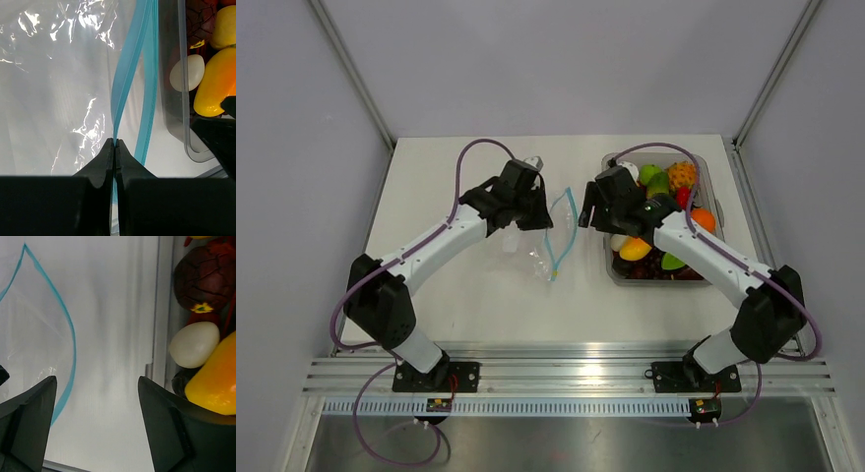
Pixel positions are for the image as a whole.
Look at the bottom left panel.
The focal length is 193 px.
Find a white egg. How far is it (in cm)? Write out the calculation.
Location: (194, 344)
Endpoints: (178, 364), (210, 322)
Size in the image = √((210 - 178)² + (364 - 322)²) = 53 px
Physical size ≈ 5.8 cm
Depth = focal length · physical size / size in the image = 193 · 5.8 / 53 = 21.1 cm
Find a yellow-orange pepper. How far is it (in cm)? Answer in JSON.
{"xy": [224, 378], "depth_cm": 18.4}
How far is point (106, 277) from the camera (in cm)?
30.1
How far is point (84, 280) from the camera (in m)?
0.313
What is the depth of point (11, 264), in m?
0.354
